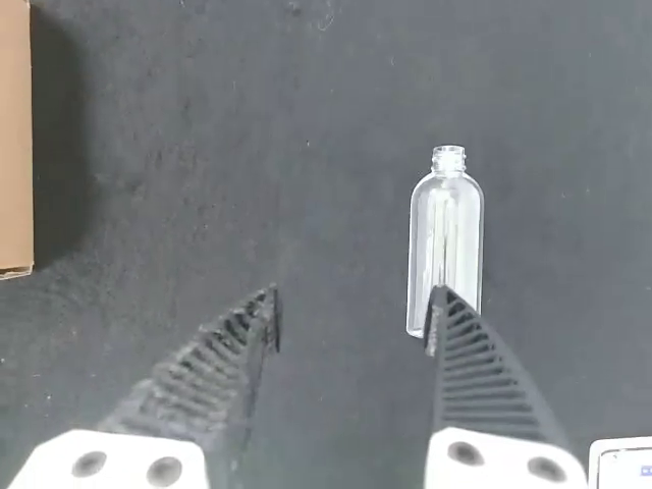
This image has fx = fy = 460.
Operator: Tell me how far it is between the surface at (161, 282) and the surface at (424, 409). Round it.
Robot: 18 centimetres
Operator: Tell me how far it is between the surface at (433, 283) and the uncapped bottle at (445, 246). Round it.
Robot: 2 centimetres
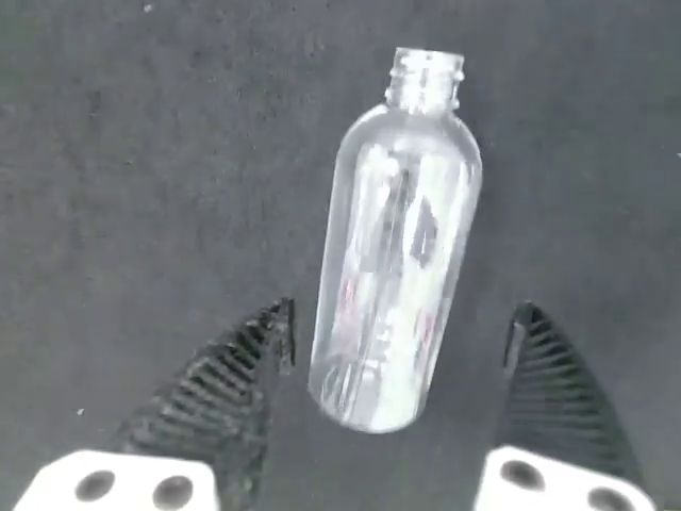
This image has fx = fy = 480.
Operator: Tell me how far it is between the surface at (402, 132) and the capless bottle at (399, 235). Round it.
Robot: 3 centimetres
Operator: Tell me how far it is between the surface at (27, 185) and the surface at (26, 465). Round it.
Robot: 14 centimetres
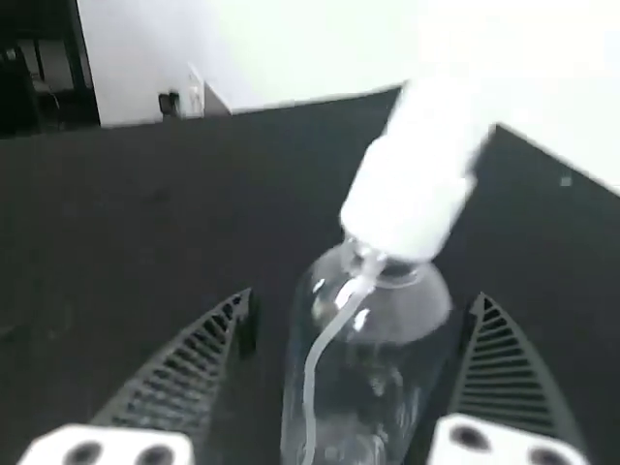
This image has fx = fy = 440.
Operator: Tell me how far it is between the surface at (38, 267) and the surface at (314, 218). Round it.
Robot: 16 centimetres
Operator: Tell me how far it is between the surface at (141, 17) and the surface at (592, 134). Round it.
Robot: 147 centimetres
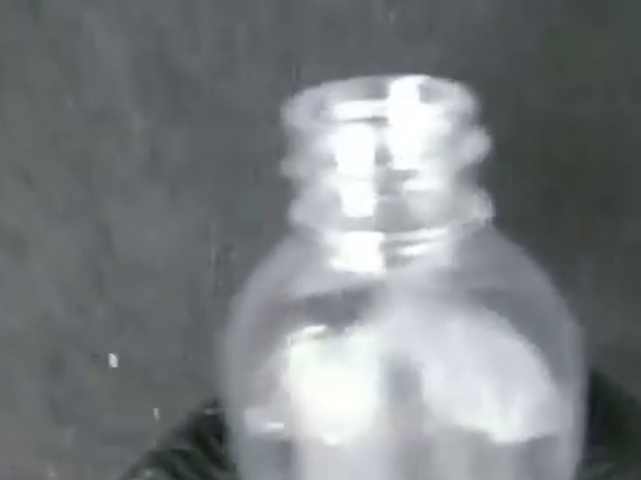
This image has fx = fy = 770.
Operator: Tell me how far it is between the surface at (132, 158) and the surface at (599, 431). Round it.
Robot: 9 centimetres
Operator: Tell me how far it is between the surface at (575, 200) and the surface at (546, 101). Round it.
Robot: 2 centimetres
